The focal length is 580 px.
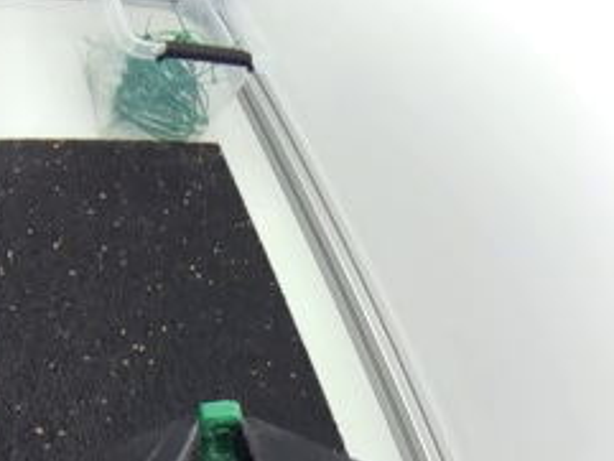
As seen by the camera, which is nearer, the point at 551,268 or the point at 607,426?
the point at 607,426

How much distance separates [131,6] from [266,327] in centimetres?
61.6

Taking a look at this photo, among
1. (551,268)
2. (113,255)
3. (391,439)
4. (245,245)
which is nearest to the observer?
(551,268)

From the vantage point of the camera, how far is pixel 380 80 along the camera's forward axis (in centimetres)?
71.4

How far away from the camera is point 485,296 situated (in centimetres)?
60.2

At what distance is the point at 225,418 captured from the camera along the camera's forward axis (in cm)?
10.4

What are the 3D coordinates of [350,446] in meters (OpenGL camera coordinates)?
(0.052, -0.235, -0.602)

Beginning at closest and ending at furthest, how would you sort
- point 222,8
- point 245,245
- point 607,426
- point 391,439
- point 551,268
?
1. point 607,426
2. point 551,268
3. point 391,439
4. point 245,245
5. point 222,8

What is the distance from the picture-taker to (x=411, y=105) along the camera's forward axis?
678 millimetres

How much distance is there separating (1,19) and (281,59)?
0.435 metres

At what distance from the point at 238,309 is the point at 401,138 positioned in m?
0.282

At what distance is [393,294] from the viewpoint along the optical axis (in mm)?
710

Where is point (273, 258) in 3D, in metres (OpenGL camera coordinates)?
(-0.041, -0.035, -0.716)

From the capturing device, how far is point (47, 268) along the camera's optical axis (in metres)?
0.531

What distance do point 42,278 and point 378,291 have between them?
400mm

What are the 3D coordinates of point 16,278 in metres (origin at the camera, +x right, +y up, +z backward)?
(-0.278, -0.044, -0.507)

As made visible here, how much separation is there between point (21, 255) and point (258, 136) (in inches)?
16.45

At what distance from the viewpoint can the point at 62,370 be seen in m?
0.478

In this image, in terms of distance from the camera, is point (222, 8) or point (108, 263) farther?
point (222, 8)

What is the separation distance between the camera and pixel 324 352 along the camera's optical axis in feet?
2.177

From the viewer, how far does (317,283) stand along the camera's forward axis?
726 mm

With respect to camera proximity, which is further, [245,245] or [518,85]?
[245,245]

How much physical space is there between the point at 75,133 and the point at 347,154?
353mm
